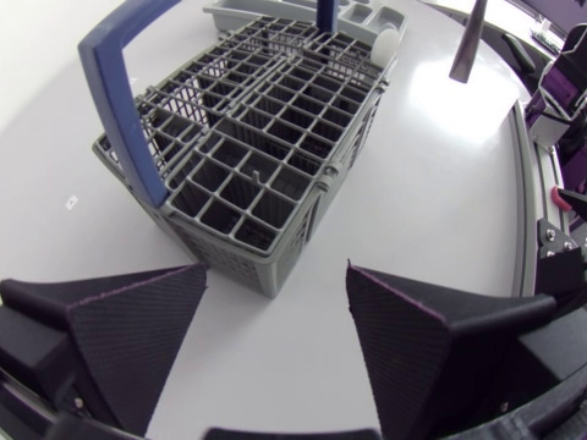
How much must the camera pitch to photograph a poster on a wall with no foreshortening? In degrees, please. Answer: 64
